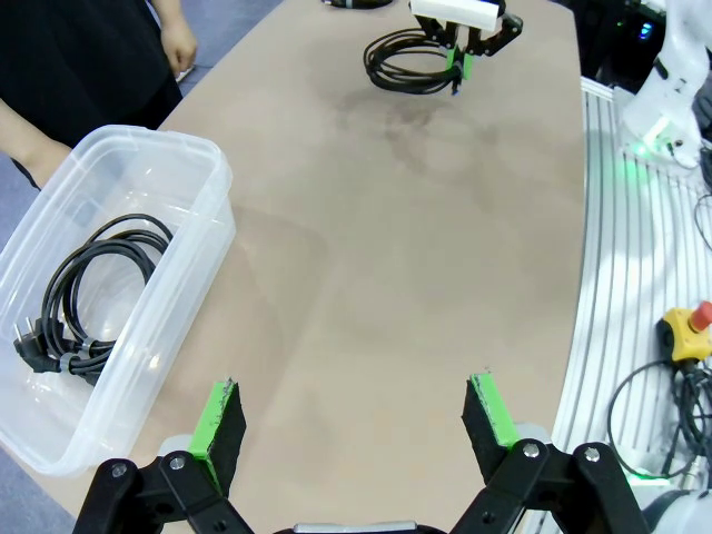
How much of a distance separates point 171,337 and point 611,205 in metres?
0.722

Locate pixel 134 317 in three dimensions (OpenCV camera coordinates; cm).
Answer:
(-17.0, 3.4, 27.6)

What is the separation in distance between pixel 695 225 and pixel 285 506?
87.3cm

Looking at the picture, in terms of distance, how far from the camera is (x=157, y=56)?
63.5cm

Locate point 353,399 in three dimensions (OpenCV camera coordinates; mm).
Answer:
(-2, 116, 357)

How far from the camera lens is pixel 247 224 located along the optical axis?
444mm

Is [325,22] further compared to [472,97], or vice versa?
[325,22]

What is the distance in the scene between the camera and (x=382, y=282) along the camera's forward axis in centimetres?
41.0

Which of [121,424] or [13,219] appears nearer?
[121,424]

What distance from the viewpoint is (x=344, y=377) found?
36.7 centimetres

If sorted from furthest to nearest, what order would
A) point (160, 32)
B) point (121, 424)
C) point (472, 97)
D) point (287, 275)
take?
point (160, 32) > point (472, 97) > point (287, 275) > point (121, 424)

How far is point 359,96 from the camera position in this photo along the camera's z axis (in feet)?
1.763

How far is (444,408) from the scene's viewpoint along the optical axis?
0.351 metres

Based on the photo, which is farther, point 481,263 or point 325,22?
point 325,22

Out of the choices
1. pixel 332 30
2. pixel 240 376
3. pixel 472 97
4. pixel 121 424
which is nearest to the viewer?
pixel 121 424

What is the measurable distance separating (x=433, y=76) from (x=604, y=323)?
1.426 feet

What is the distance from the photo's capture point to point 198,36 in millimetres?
1980

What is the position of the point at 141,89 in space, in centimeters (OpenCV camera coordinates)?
(-39.6, -34.1, 61.9)

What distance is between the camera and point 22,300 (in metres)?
0.331

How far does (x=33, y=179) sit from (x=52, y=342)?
384 millimetres

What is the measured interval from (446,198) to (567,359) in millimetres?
226

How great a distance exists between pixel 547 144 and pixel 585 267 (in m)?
0.213

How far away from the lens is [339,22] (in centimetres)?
63.9
